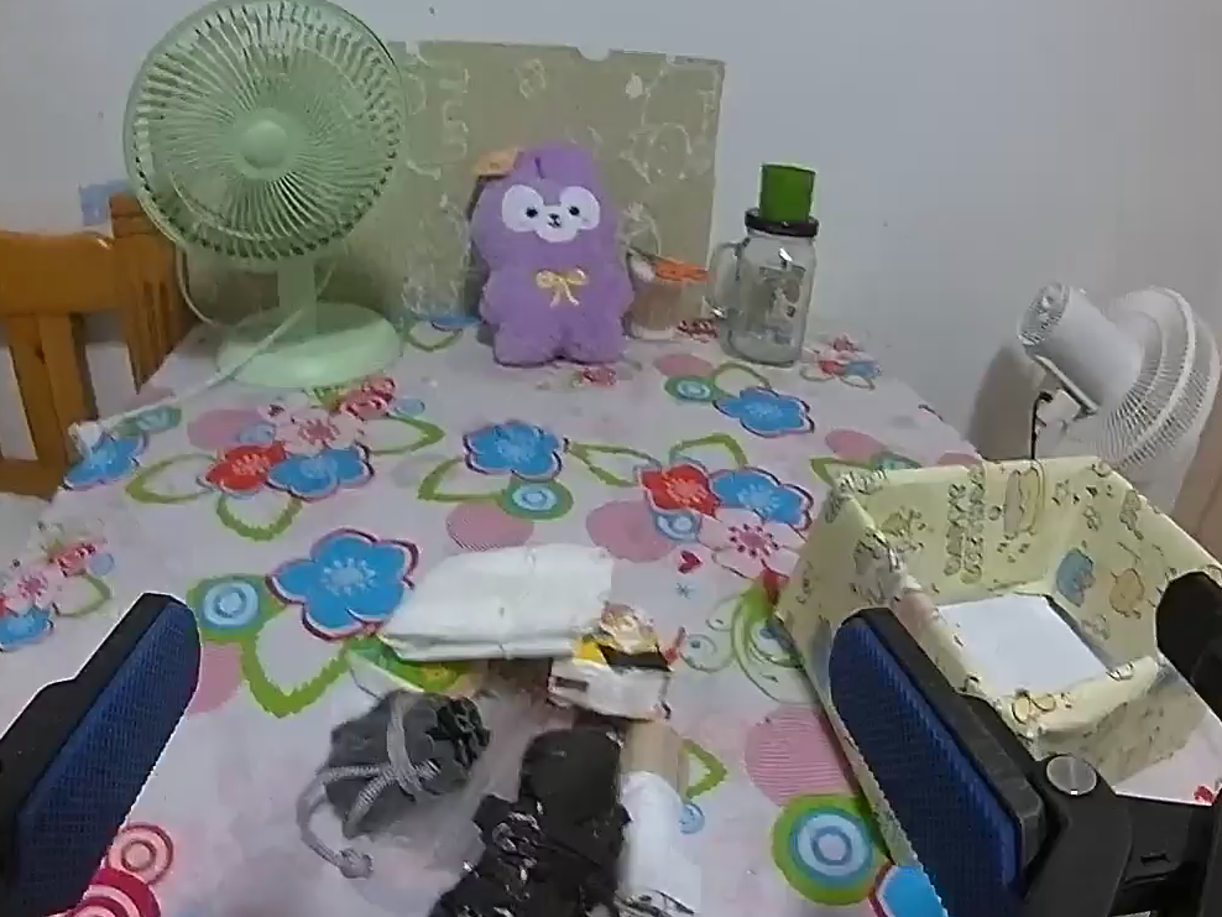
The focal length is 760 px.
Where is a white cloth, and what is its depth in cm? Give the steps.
Position in the image: (518, 599)
Endpoints: (397, 606), (606, 597)
Size in pixels = √((606 − 397)² + (606 − 597)²) = 209 px
Real size ≈ 9.1 cm
Distance = focal length × real size ÷ size in pixels = 760 × 9.1 ÷ 209 = 33.1 cm
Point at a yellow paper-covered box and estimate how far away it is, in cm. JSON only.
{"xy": [1061, 532], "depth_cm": 35.4}
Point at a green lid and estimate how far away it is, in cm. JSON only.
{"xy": [787, 186], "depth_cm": 65.6}
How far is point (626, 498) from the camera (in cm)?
49.5
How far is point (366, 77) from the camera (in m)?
0.523
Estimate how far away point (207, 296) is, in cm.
78.6
